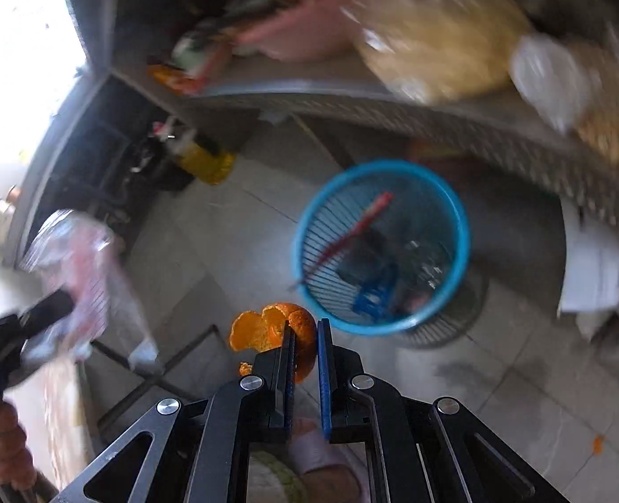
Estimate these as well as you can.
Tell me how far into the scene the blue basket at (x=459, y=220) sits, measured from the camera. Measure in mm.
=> 292 mm from the camera.
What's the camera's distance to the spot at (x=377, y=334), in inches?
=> It's roughly 11.9 in from the lens.
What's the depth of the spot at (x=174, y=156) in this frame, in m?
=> Roughly 0.920 m.
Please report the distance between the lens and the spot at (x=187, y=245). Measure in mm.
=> That's 1013 mm.
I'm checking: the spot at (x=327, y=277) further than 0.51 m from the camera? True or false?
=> false
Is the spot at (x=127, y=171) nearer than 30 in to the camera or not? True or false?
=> false
